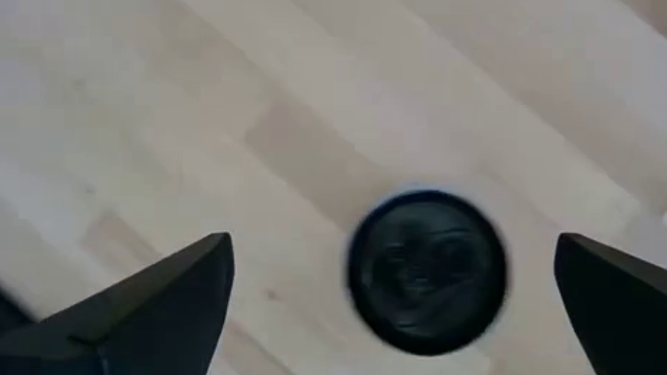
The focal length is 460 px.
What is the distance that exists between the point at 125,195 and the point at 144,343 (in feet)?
0.93

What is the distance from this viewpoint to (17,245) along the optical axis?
1.111ft

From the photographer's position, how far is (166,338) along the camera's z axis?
78 millimetres

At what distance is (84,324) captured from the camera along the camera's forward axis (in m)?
0.07

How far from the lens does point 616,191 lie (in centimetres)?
29.0

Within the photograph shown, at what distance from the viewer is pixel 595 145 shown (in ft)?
0.96

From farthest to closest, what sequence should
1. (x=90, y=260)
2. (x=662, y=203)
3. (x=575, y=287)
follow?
(x=90, y=260), (x=662, y=203), (x=575, y=287)

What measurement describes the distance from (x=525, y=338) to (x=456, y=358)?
0.05m

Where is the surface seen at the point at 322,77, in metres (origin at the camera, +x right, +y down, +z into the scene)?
(-0.007, -0.074, 0.313)

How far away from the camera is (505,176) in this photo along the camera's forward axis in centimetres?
29.8

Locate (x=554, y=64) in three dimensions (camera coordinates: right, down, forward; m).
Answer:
(0.145, -0.081, 0.295)

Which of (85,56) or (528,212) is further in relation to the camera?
(85,56)

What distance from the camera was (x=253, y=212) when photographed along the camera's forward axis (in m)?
0.32

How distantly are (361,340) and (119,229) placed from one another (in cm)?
18.3

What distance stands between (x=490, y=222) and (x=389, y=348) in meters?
0.11

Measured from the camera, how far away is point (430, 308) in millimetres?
303

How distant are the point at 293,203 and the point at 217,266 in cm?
21.9

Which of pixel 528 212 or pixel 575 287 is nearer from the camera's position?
pixel 575 287

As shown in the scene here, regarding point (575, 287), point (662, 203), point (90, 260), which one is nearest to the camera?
point (575, 287)

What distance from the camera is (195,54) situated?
0.32 meters

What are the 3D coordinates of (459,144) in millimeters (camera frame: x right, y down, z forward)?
(83, -29, 302)

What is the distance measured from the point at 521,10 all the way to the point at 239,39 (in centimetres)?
19.1

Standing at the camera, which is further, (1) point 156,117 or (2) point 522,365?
(1) point 156,117
